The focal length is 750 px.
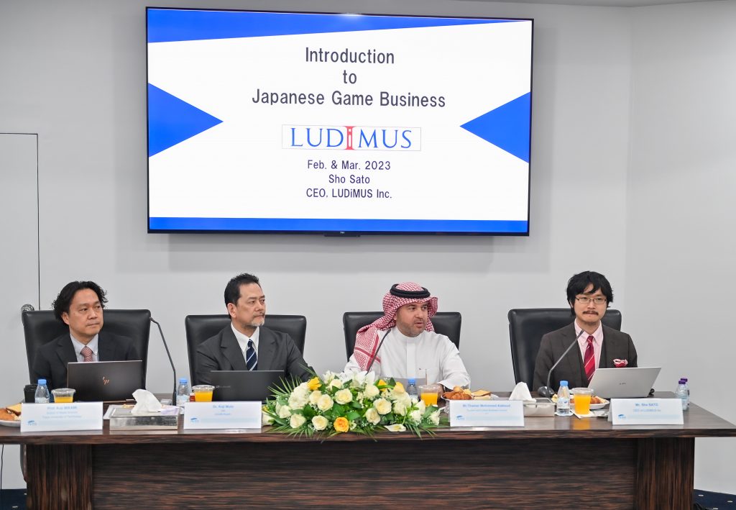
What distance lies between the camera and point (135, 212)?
408 cm

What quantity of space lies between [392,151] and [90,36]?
174 centimetres

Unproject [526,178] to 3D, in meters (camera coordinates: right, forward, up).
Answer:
(0.88, 4.18, 0.43)

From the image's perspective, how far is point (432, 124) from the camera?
4141 mm

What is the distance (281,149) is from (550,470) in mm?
2276

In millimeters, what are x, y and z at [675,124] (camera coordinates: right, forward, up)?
(1723, 4199, 734)

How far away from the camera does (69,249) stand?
13.3 feet

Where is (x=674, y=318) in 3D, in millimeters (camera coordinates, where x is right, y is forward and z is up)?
(1737, 4242, -358)

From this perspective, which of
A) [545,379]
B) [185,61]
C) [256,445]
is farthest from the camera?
[185,61]

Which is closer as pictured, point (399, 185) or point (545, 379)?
point (545, 379)

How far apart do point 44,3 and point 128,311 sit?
1.81 m

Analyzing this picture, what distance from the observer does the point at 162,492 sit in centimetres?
247

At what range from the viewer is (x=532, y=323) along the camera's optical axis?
3.46m

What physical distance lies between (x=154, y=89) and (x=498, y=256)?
210cm

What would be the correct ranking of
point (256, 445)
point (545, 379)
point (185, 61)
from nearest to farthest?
point (256, 445), point (545, 379), point (185, 61)

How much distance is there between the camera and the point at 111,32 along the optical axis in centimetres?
403

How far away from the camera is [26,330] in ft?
10.6

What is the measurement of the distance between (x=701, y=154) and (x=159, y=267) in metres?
3.06

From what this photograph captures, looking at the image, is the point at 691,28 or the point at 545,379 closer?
the point at 545,379

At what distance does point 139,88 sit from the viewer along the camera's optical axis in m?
4.05

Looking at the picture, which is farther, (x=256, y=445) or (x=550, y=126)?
(x=550, y=126)

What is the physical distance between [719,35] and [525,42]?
1062mm

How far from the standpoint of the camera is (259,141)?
4051 mm
